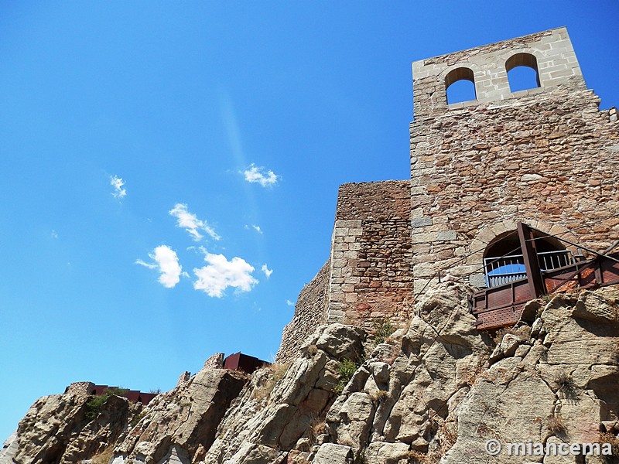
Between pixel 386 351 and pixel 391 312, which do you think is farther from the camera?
pixel 391 312

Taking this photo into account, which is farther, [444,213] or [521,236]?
[444,213]

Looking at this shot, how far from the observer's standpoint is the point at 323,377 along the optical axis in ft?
25.2

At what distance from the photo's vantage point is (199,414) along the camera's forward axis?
11.2 metres

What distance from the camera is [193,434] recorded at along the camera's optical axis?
1080 centimetres

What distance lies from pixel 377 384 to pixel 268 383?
12.9 feet

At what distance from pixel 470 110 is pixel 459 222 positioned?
3.25 metres

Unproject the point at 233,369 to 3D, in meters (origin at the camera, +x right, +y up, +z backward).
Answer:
(-2.52, -4.55, -13.10)

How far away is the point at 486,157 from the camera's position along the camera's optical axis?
360 inches

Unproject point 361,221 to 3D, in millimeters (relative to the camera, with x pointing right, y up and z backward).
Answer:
(1357, 271, -10281)

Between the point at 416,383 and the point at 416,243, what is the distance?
332cm

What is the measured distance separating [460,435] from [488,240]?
171 inches

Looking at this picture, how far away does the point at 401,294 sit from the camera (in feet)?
30.3

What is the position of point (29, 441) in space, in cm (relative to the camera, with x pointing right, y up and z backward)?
(-1175, -877, -1658)

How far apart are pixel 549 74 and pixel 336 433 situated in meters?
9.45

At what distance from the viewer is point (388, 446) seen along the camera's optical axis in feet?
18.7

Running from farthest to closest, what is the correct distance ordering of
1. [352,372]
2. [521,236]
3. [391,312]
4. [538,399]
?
1. [391,312]
2. [352,372]
3. [521,236]
4. [538,399]

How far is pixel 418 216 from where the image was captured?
8906 millimetres

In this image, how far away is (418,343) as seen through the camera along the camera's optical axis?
21.6ft

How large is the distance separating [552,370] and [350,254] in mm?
5390

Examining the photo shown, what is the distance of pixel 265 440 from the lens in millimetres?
7184

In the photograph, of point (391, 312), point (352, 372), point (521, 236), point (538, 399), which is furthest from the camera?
point (391, 312)
